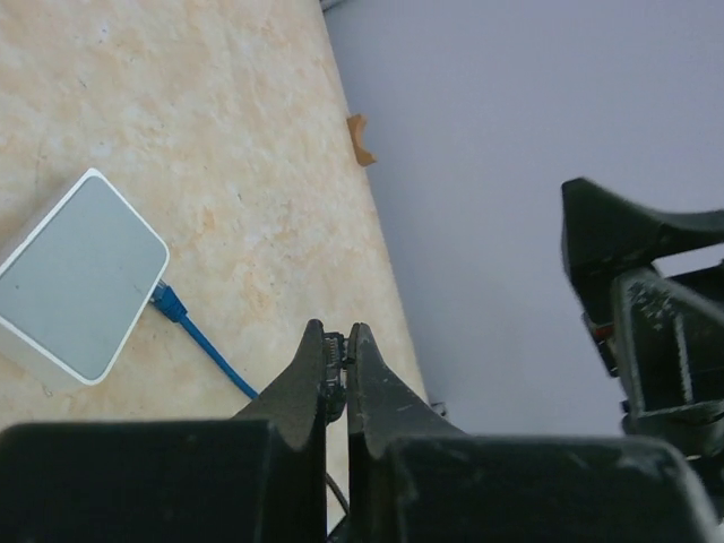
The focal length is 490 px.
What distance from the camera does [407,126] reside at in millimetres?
813

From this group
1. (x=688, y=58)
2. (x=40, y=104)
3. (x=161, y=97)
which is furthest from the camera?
(x=688, y=58)

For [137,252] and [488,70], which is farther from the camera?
[488,70]

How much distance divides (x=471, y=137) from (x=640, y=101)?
0.770ft

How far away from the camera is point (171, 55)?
391 millimetres

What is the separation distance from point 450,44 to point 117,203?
0.676 meters

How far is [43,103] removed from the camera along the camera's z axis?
0.877 feet

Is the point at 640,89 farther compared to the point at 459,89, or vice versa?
the point at 459,89

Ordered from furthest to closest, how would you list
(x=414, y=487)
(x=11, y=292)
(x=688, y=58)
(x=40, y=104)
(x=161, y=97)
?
(x=688, y=58)
(x=161, y=97)
(x=40, y=104)
(x=11, y=292)
(x=414, y=487)

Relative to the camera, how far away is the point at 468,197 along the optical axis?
778 millimetres

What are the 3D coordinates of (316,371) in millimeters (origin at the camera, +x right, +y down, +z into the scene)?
(-10, 21, 102)

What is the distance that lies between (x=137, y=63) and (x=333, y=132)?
0.372m

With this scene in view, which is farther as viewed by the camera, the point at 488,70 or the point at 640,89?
the point at 488,70

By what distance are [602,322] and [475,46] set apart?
621mm

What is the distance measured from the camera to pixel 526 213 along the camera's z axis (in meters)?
0.748

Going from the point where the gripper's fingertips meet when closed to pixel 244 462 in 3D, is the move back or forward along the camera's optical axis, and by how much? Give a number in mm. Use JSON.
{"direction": "back", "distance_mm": 117}

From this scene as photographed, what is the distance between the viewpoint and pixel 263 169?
0.482 meters

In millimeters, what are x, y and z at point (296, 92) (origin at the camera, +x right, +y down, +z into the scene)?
(-83, -227, 616)

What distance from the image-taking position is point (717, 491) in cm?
33.9

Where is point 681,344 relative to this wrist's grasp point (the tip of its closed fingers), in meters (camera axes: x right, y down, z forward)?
(0.153, 0.014, 0.079)

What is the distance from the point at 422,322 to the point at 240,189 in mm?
456

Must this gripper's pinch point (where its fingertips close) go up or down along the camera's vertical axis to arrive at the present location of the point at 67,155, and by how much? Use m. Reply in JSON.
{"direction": "up", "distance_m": 0.086}

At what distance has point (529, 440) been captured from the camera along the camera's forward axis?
0.035m

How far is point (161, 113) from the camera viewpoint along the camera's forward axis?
14.24 inches

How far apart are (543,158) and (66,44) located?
63.8 centimetres

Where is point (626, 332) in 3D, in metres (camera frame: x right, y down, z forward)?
(0.119, 0.027, 0.225)

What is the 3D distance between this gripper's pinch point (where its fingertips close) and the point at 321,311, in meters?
0.367
